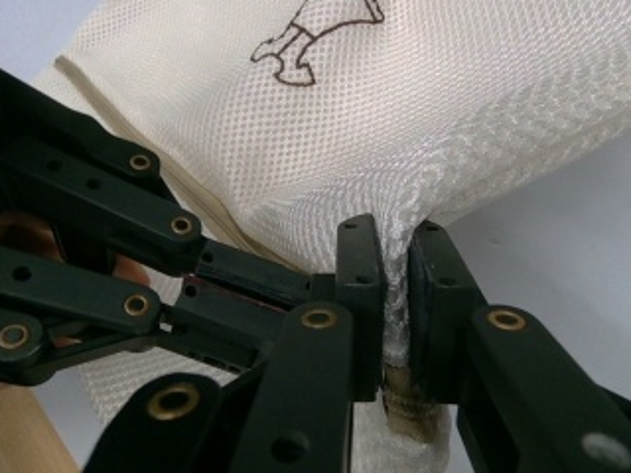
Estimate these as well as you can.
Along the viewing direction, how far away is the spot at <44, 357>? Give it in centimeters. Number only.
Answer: 11.7
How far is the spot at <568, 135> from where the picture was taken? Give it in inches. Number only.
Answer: 4.5
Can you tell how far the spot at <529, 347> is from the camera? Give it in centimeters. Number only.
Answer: 6.1
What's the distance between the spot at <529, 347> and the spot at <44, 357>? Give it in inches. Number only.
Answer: 4.7
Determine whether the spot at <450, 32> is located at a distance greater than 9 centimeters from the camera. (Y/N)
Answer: Y
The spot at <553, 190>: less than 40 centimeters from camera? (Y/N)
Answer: Y
